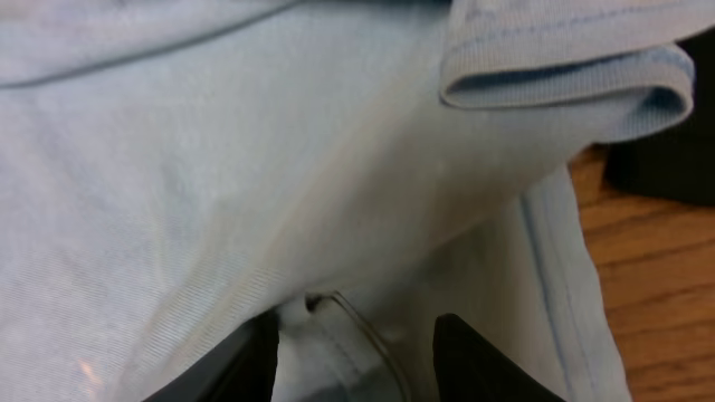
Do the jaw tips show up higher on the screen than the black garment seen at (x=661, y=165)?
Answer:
No.
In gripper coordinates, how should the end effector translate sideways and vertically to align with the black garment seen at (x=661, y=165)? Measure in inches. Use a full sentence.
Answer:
It's 3.3 inches to the right and 1.5 inches up in the gripper's frame.
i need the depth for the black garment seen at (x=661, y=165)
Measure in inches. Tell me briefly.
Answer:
About 3.8 inches from the camera.
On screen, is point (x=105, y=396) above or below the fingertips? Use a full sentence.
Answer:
In the photo, point (x=105, y=396) is below the fingertips.
